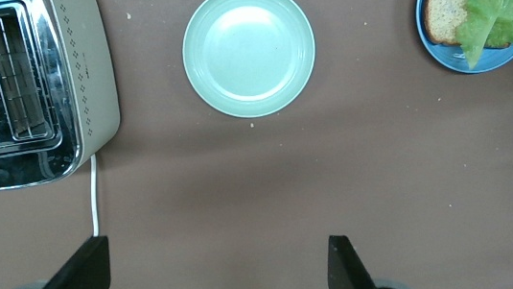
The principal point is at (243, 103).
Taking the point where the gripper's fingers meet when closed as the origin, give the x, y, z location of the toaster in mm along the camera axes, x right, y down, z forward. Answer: (-208, -146, 217)
